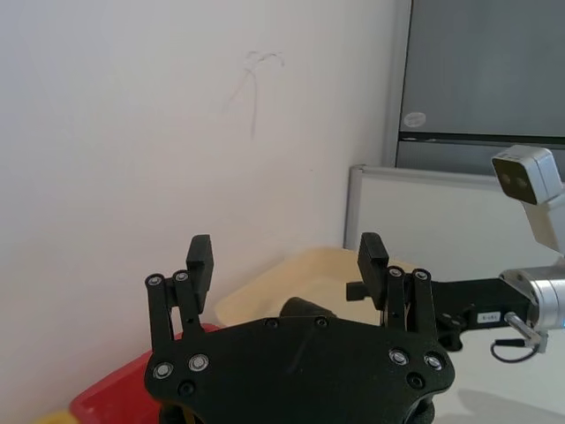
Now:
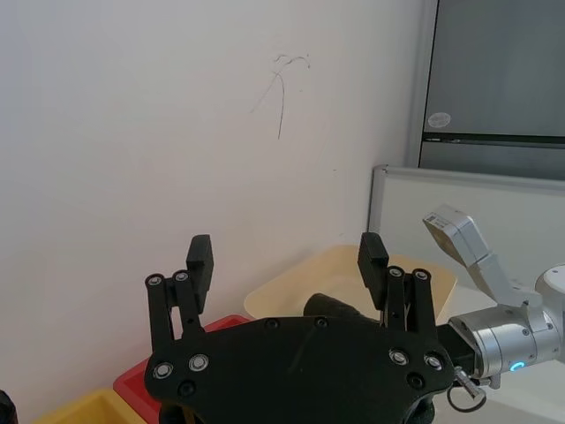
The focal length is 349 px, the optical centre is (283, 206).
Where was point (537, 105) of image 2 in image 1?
[508, 105]
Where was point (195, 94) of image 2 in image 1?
[160, 90]
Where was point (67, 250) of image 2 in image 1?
[15, 261]
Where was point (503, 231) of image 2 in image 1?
[478, 230]
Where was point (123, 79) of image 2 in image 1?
[77, 74]
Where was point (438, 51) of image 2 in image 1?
[413, 51]
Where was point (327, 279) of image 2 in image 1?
[305, 282]
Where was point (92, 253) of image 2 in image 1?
[45, 263]
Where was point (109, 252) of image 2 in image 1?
[66, 261]
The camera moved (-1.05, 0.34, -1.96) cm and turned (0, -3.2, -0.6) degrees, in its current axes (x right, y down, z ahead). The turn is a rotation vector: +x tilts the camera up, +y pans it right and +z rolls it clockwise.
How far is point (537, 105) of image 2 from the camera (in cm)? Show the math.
Same point in image 1: (508, 105)
Lens distortion: small
Without the rotation = (508, 105) rotated by (0, 3.2, 0.6) degrees = (538, 104)
Parallax in x = 538 - 537 = 1 px, too small to triangulate
Depth by eye ≈ 87.9 cm
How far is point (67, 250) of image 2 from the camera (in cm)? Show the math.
Same point in image 1: (15, 261)
Lens distortion: small
Without the rotation = (15, 261) rotated by (0, 3.2, 0.6) degrees = (44, 256)
Parallax in x = 44 - 67 = -23 px
Pixels from centre = 44 - 283 = -239 px
Depth = (focal length × move right - pixels from centre × move ahead) / parallax = (349 × (-1.05) - (-239) × (-1.96)) / (-23) = (-366.45 - 468.44) / (-23) = -834.89 / (-23) = 36.3 cm
